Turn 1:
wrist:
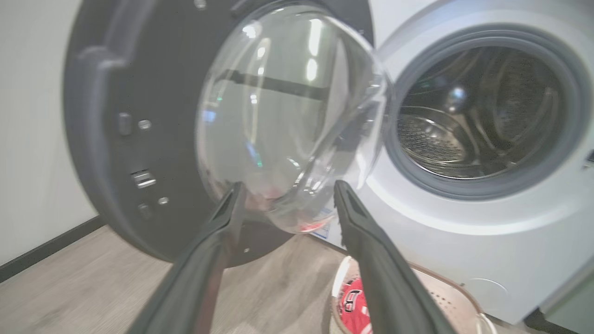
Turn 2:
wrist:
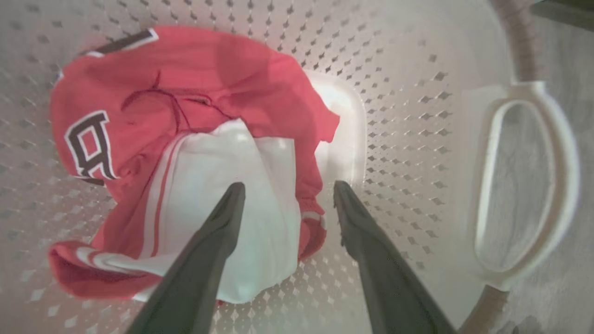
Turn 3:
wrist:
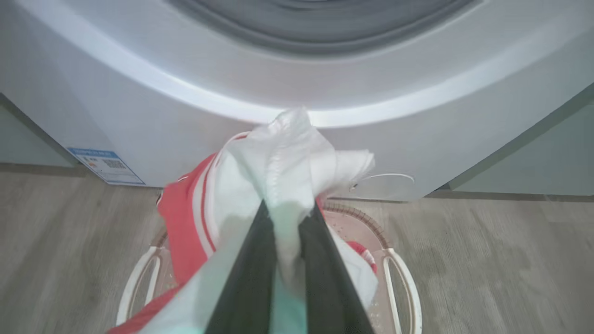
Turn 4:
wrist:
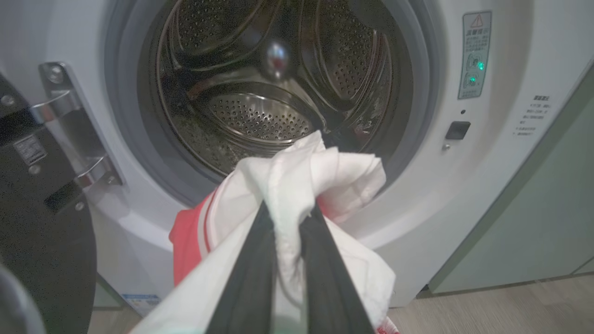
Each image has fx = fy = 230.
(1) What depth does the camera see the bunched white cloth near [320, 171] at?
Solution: 8.8 centimeters
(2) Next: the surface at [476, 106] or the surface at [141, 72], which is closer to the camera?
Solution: The surface at [141, 72]
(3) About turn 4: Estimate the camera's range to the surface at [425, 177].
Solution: 29.4 centimeters
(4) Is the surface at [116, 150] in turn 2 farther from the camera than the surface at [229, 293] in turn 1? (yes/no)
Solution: No
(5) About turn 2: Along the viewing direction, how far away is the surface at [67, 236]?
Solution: 15.6 centimeters
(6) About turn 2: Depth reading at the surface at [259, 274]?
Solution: 14.2 centimeters
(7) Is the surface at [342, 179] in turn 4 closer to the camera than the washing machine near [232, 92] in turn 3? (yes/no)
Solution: Yes
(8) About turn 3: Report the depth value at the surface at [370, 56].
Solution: 21.0 centimeters
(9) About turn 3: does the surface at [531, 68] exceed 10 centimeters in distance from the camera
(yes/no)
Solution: Yes
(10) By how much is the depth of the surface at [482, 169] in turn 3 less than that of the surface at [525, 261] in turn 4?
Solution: 7.9 centimeters
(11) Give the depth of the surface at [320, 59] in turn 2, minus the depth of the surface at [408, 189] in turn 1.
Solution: -36.7 centimeters
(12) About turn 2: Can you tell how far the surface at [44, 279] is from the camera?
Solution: 13.7 centimeters
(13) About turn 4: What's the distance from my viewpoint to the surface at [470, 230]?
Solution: 34.4 centimeters
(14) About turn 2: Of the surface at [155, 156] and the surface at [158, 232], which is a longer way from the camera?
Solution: The surface at [155, 156]
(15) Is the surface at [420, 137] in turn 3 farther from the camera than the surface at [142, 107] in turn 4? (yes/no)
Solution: Yes
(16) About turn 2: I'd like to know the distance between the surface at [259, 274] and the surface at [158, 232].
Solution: 7.2 centimeters
